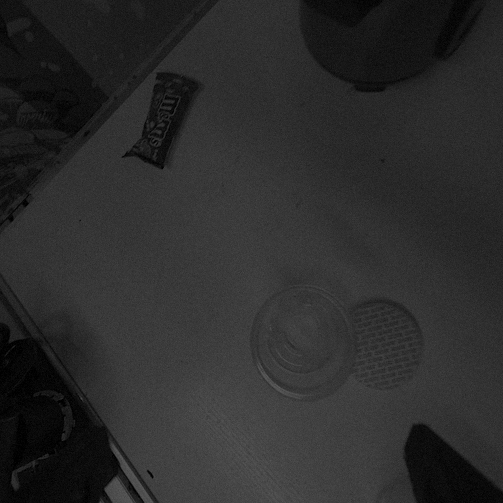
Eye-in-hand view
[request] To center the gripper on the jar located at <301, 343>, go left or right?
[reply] right
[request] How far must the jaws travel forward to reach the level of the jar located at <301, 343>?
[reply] 21.2 cm
